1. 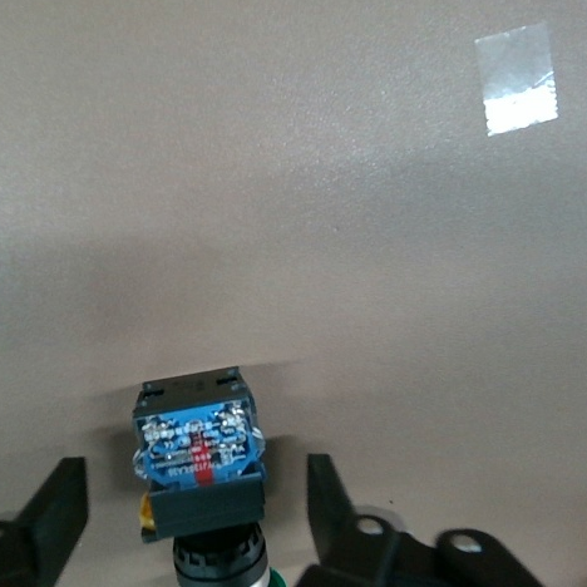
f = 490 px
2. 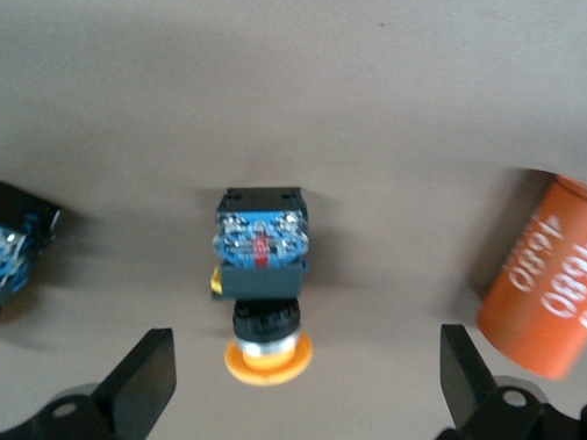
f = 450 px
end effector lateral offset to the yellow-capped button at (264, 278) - Left by 2 cm
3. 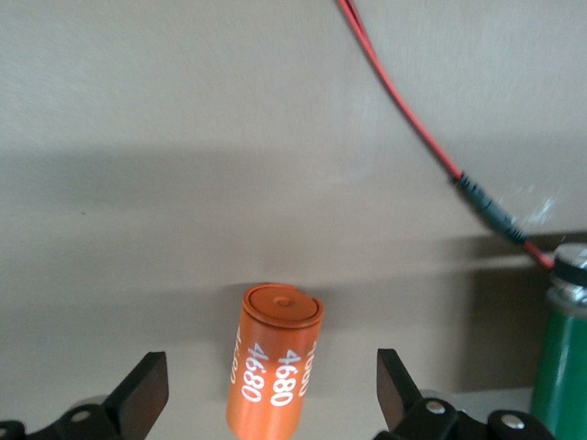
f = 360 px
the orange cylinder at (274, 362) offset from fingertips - Left by 0 cm, down by 1 cm, forward by 2 cm
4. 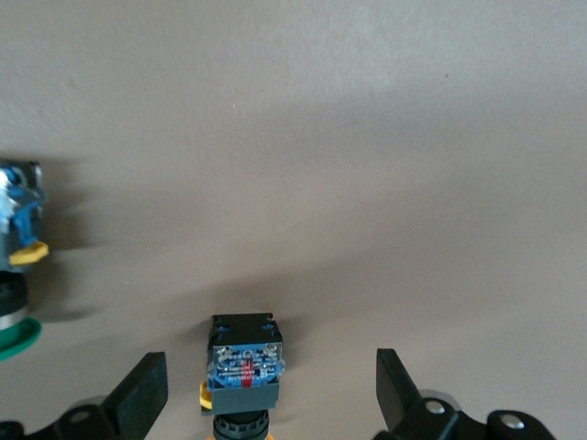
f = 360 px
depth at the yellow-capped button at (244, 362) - 17 cm
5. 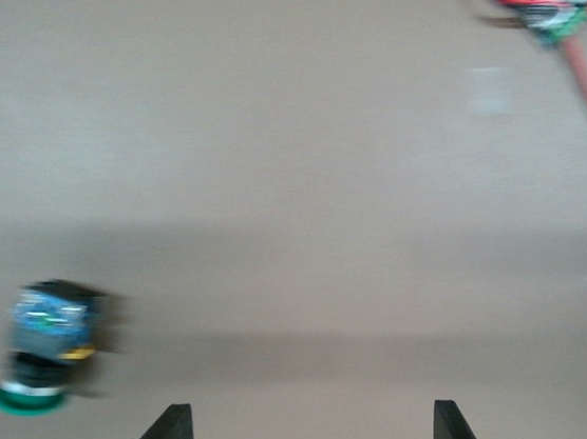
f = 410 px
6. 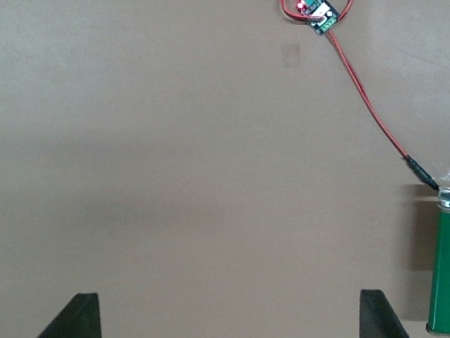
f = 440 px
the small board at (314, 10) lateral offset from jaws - Right by 8 cm
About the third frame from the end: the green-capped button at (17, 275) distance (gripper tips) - 11 cm
